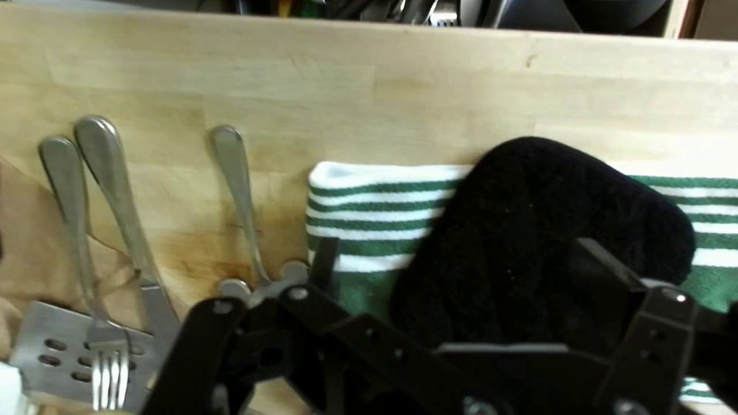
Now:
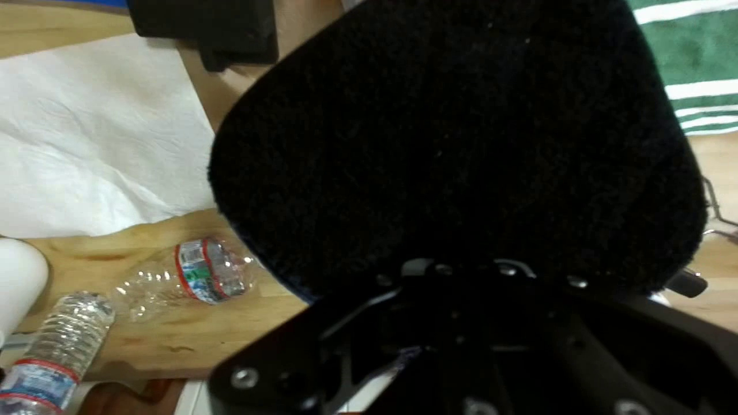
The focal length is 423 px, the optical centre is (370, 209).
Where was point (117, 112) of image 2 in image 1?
out of view
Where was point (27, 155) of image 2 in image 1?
out of view
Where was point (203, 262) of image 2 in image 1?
out of view
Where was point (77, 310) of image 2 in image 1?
out of view
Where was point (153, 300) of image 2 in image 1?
out of view
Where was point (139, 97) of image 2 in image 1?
out of view
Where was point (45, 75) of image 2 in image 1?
out of view
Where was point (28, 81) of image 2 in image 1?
out of view
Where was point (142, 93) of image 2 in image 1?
out of view
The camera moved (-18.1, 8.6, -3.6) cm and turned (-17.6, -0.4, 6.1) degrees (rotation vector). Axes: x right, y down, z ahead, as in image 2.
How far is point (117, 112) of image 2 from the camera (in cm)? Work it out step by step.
Same point in image 1: out of view, so can't triangulate
Depth ≈ 35.8 cm
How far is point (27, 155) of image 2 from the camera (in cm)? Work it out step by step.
Same point in image 1: out of view, so can't triangulate
Depth ≈ 38.4 cm
